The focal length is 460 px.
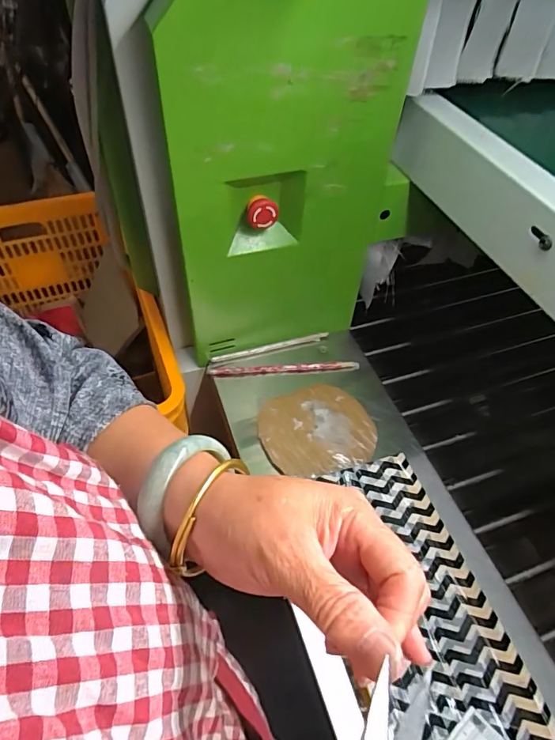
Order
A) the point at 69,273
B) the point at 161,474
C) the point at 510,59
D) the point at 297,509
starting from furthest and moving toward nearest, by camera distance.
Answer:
the point at 69,273 → the point at 510,59 → the point at 161,474 → the point at 297,509

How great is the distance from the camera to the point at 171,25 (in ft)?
1.217

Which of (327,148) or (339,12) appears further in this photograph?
(327,148)

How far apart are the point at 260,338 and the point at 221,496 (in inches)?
21.06

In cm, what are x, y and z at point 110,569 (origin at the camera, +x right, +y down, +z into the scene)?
(-6.8, 8.1, 18.7)

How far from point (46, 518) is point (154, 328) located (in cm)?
56.6

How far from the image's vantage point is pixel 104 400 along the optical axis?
29.6cm

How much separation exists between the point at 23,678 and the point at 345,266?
2.105 feet

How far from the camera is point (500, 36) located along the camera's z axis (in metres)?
0.506

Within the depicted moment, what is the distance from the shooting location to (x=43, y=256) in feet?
3.436

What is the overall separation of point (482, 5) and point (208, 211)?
1.169ft

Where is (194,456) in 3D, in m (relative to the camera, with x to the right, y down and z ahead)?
(-0.046, 0.048, 0.253)

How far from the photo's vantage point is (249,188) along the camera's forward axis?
534mm

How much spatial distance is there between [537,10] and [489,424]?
28.70 inches

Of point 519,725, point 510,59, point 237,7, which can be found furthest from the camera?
point 510,59

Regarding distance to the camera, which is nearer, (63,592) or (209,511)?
(63,592)

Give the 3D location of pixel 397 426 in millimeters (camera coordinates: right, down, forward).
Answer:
(167, 79, 637)

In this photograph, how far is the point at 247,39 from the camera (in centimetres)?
39.8

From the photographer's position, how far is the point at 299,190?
55.3 centimetres

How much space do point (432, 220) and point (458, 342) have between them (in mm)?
237

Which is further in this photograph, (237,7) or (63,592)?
(237,7)

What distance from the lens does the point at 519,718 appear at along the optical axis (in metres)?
0.417

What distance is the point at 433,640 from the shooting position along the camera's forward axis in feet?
1.492
